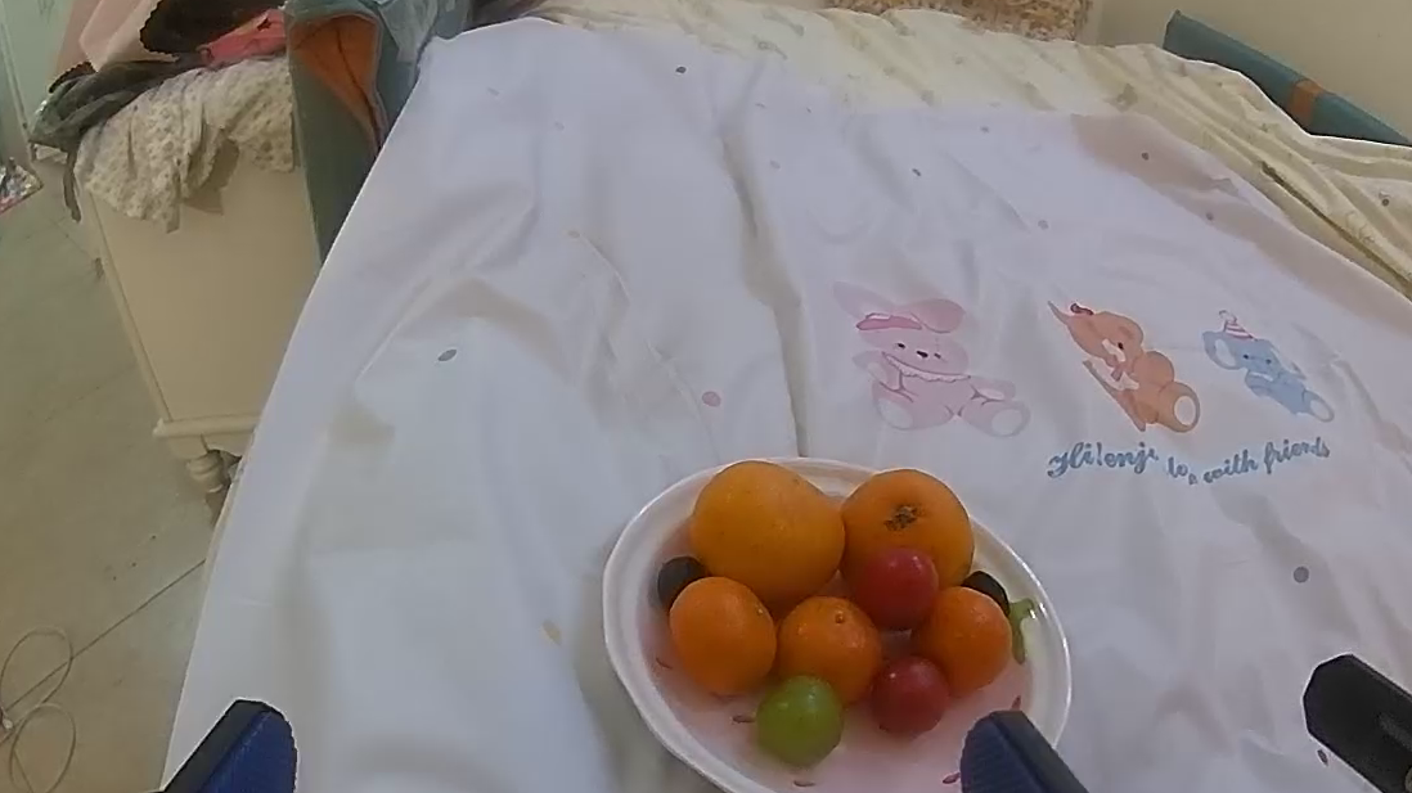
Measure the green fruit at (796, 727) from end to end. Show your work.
Actual span ≈ 3.3 cm
Edge pixels: (779, 762), (821, 679)
Span in pixels = √((821 − 779)² + (762 − 679)²) = 93 px
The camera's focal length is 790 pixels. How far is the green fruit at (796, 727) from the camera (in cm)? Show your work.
Depth = focal length × actual span / span in pixels = 790 × 3.3 / 93 = 28.0 cm
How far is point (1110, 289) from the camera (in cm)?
54.3
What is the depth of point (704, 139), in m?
0.649
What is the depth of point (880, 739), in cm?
28.5
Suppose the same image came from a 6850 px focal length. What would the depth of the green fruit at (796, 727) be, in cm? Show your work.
Depth = focal length × actual span / span in pixels = 6850 × 3.3 / 93 = 243.1 cm
